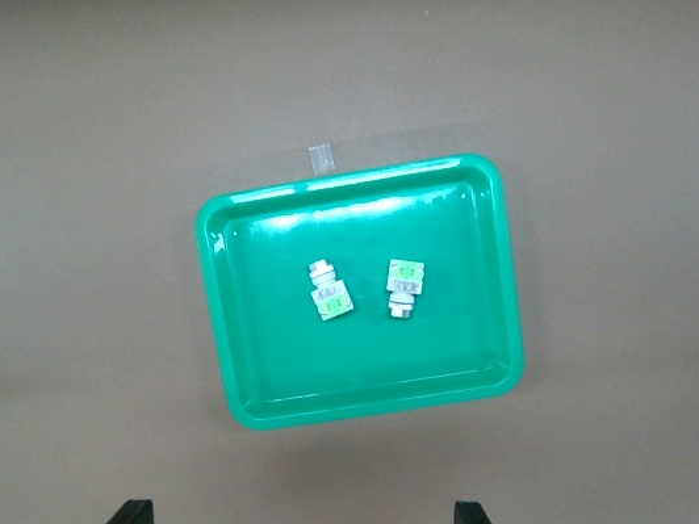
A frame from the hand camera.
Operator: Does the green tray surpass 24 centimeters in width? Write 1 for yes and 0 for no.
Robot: 1
